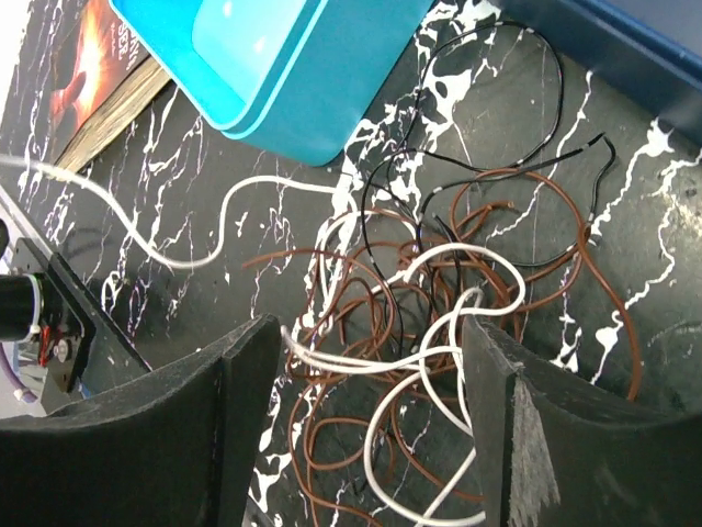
[request] A card covers exactly one half of the image, right or left. Which half must it be if the part of the dark blue tray located at [697, 79] is showing?
[reply] left
[request] Bucketing x into two bins where bin 0 is the right half, which does the part of the dark blue tray located at [697, 79] fall in, column 1 or column 0?
[reply] column 0
[request] From the camera's view, does the book located at [109, 77] add to the count of things on the gripper's right side?
[reply] no
